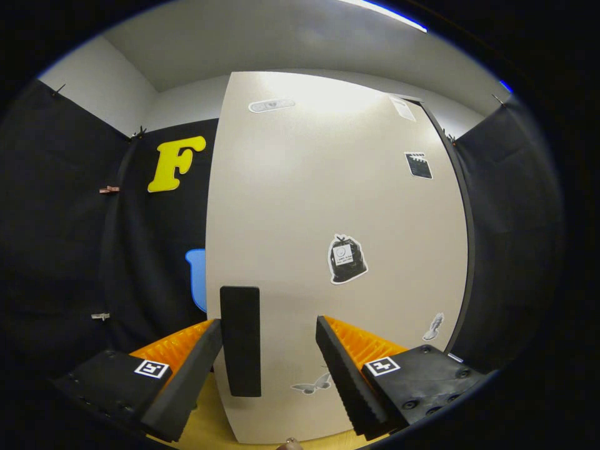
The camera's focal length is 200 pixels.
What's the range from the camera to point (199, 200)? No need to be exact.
69 centimetres
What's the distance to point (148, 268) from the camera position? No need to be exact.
60 centimetres
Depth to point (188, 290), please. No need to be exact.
61 centimetres
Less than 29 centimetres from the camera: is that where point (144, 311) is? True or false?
False
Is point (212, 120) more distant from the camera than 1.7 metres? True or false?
False
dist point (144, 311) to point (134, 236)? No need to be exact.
35 centimetres
